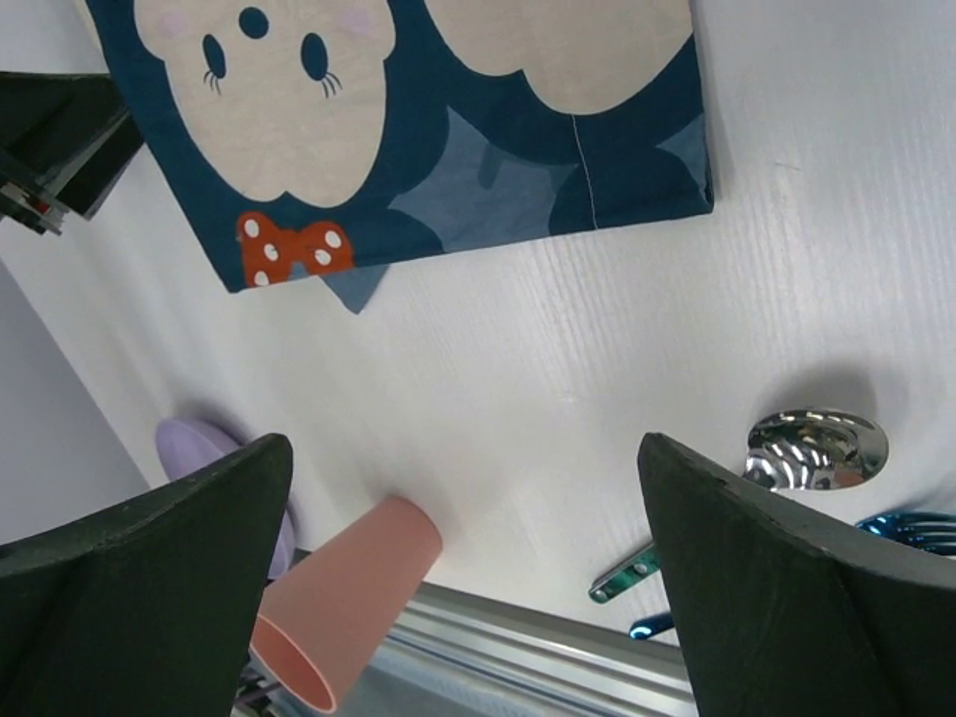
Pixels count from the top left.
Is the salmon-pink cup less or more of a hazard to an arm working on the right side of the view than to one on the left?
A) more
B) less
=> B
Would shoving the salmon-pink cup rightward bring it closer to the middle of the picture?
A) no
B) yes
=> B
